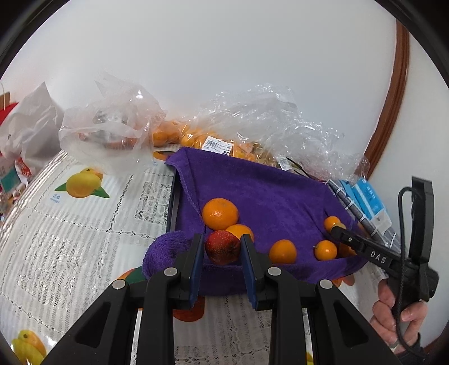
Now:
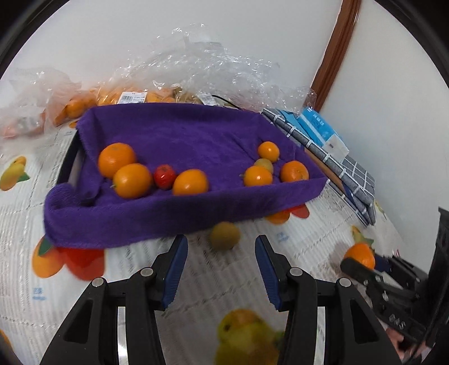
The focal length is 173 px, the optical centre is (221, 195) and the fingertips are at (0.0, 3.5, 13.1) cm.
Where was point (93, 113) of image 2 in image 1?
[187, 156]
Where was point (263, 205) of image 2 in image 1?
[327, 275]
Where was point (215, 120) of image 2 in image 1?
[288, 186]
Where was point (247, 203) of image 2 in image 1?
[318, 274]
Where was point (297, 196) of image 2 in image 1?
[350, 268]
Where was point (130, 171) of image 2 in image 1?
[239, 232]
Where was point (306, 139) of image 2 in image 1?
[361, 214]
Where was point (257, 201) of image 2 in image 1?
[325, 272]
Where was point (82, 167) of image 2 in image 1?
[178, 210]
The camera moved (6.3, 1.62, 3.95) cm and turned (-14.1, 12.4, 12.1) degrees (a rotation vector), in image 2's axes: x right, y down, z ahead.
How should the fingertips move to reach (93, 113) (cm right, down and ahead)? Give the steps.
Match in image 1: (187, 156)
Lens distortion: too large to triangulate
Depth by eye ≈ 17.8 cm
Right of the camera ≈ -18.6 cm
Down from the camera ≈ -11.8 cm
From the fingertips = (right, down, depth) − fingertips = (-18.6, -11.8, 17.8) − (0.0, 3.5, 13.1) = (-18.6, -15.3, 4.7) cm
If I closed now, would that point be between the fingertips? no
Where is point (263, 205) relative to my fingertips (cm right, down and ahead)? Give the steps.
Match in image 1: (327, 275)
Lens distortion: too large to triangulate
Depth by eye ≈ 17.1 cm
Right of the camera = (x − centre x) × depth ÷ focal length = (263 − 221) × 17.1 ÷ 173 = 4.2 cm
Down from the camera = (y − centre y) × depth ÷ focal length = (205 − 195) × 17.1 ÷ 173 = 1.0 cm
From the fingertips = (right, down, depth) − fingertips = (4.2, 1.0, 17.1) − (0.0, 3.5, 13.1) = (4.2, -2.5, 4.0) cm
If I closed now, would that point be between the fingertips? no
